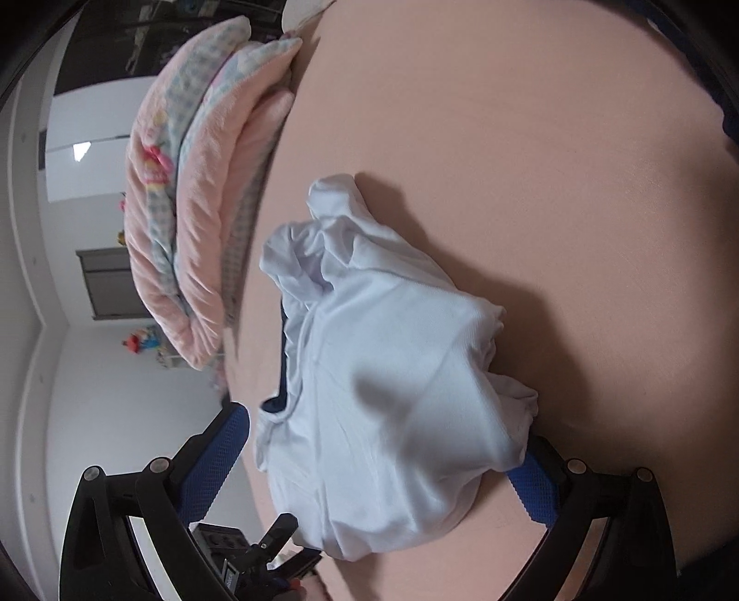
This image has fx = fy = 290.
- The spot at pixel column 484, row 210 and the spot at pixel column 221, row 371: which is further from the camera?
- The spot at pixel column 221, row 371
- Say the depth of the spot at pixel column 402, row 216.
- Around 0.146 m
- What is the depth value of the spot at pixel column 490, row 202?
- Around 0.098 m
